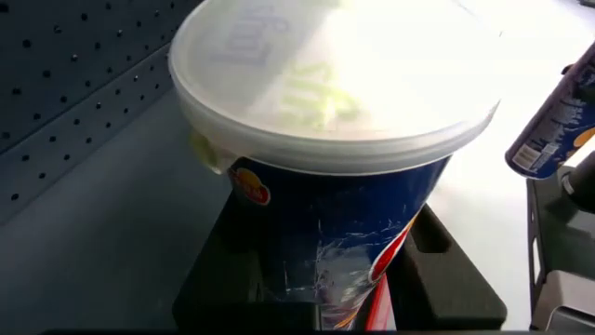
Q: What's the camera depth reading for the surface at [524, 145]? Round it.
A: It's 0.40m away.
Q: Can you tell how far the surface at [120, 46] is from the camera? Round it.
A: About 0.29m from the camera.
Q: how far away is the surface at [36, 242] from the camera in this shot
Round it.
A: 0.24m.
Q: How far is the surface at [153, 20] from me, looking through this camera? Round it.
A: 0.32m.
Q: Out of the surface at [21, 154] and the surface at [85, 111], which is closer in?
A: The surface at [21, 154] is closer to the camera.
Q: Is the separation between the surface at [93, 265] and the camera under 0.4m?
A: yes
